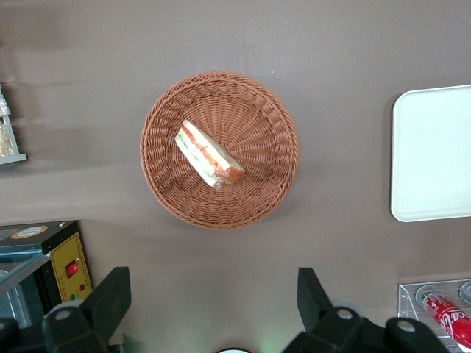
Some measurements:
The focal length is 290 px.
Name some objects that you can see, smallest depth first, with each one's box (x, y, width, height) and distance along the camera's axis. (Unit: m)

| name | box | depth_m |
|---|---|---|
| wrapped sandwich | [175, 120, 70, 68] | 0.464 |
| black and yellow machine | [0, 221, 93, 106] | 0.515 |
| brown wicker basket | [141, 71, 158, 158] | 0.548 |
| red soda bottle | [416, 285, 55, 64] | 0.555 |
| clear plastic food package | [0, 123, 14, 34] | 0.567 |
| white rack | [0, 85, 26, 80] | 0.569 |
| white tray | [391, 85, 80, 137] | 0.572 |

